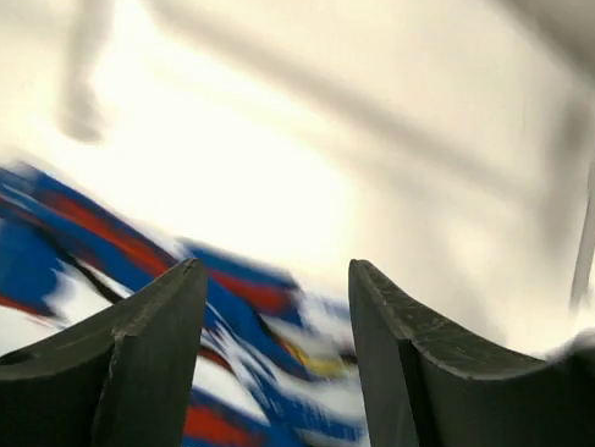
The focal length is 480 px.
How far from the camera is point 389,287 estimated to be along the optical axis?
11.5 cm

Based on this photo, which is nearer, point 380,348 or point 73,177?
point 380,348

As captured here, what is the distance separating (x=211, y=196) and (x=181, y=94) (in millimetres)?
79

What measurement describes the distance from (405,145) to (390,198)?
5.8 cm

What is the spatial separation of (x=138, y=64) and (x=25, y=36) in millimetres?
72

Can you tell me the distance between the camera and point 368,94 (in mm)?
460

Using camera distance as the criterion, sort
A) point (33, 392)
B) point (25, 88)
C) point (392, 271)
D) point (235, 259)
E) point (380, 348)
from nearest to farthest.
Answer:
point (33, 392)
point (380, 348)
point (25, 88)
point (235, 259)
point (392, 271)

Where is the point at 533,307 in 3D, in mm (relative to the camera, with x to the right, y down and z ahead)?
(304, 108, 616)

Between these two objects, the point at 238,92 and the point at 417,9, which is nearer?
the point at 238,92

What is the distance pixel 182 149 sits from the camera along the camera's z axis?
35.6 centimetres

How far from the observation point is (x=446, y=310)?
521 mm

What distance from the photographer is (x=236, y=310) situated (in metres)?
0.379

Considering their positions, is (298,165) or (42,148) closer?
(42,148)

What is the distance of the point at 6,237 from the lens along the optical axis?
0.959 feet

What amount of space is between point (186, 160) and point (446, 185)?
0.972 ft

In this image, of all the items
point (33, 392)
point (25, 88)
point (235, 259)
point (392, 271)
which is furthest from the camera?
point (392, 271)

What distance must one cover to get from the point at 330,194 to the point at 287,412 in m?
0.190

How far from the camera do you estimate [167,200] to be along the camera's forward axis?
13.80 inches

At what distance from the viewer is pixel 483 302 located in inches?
21.94

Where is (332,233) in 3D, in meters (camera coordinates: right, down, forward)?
(0.032, 0.009, 0.435)

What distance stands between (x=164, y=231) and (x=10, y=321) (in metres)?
0.112

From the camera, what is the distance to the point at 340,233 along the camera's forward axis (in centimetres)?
43.9

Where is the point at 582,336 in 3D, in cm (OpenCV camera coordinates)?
(40.9, 16.2, 68.6)
